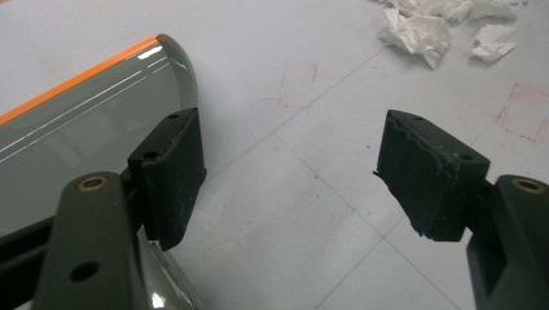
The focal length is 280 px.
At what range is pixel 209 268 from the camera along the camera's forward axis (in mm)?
148

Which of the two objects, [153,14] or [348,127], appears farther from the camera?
[153,14]

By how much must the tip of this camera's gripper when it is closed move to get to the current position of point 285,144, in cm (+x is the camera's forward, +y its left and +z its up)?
(7.5, -0.2, 0.3)

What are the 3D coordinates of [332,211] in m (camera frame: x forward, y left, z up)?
(0.160, -0.033, -0.032)

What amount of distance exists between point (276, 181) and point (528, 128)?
165mm

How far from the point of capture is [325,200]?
16.3 cm

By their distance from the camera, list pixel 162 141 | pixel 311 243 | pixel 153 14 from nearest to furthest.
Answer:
pixel 162 141, pixel 311 243, pixel 153 14

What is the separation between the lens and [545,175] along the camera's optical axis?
16.2cm

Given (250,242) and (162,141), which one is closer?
(162,141)

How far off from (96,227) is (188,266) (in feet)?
0.326

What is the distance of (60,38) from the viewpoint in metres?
0.245

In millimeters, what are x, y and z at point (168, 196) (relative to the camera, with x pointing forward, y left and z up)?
(79, 30, -12)

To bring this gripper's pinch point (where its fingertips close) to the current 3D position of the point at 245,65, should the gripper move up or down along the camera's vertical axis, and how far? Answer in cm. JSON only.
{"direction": "up", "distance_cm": 6.6}

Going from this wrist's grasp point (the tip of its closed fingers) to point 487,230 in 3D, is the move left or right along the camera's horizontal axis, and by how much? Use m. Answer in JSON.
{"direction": "right", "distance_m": 0.047}

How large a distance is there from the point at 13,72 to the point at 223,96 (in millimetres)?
177

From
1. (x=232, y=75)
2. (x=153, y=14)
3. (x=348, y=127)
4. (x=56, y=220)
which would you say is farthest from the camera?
(x=153, y=14)

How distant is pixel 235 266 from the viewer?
0.148 m

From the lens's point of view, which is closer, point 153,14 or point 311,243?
point 311,243

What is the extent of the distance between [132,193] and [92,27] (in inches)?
9.74

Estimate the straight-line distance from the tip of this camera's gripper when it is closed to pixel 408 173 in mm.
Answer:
44

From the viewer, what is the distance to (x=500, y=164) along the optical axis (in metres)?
0.167

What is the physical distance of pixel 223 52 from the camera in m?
0.227

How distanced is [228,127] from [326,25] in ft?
0.414

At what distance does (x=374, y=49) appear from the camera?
21.9 cm

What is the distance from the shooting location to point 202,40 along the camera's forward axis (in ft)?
0.772

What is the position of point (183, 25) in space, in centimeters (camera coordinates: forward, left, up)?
(24.6, 8.1, 11.5)
